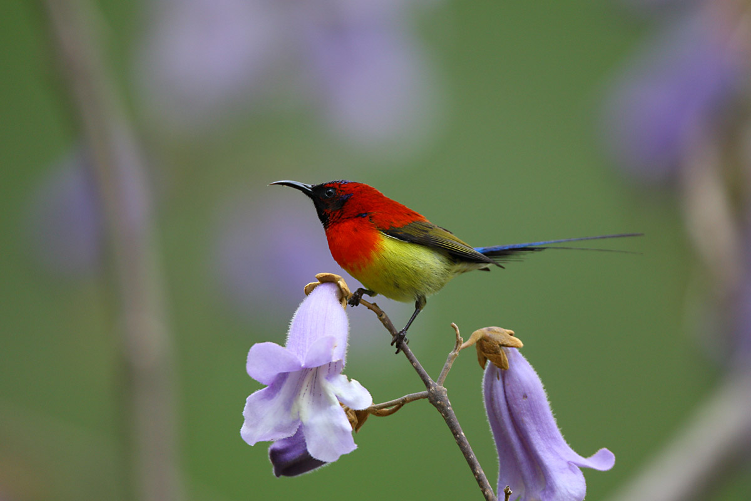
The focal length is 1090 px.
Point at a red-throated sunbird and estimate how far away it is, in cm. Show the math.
Location: (400, 244)
Edge pixels: (274, 184), (638, 235)
Size in the image = √((638 − 274)² + (235 − 184)²) = 368 px
Real size ≈ 14.1 cm
Depth = focal length × real size / size in the image = 1090 × 14.1 / 368 = 41.8 cm
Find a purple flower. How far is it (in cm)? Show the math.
Location: (305, 386)
Edge pixels: (290, 473), (324, 282)
Size in the image = √((324 − 290)² + (473 − 282)²) = 194 px
Real size ≈ 7.2 cm
Depth = focal length × real size / size in the image = 1090 × 7.2 / 194 = 40.5 cm
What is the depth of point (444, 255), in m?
0.428
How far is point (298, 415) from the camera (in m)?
0.404
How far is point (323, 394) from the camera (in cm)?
40.6
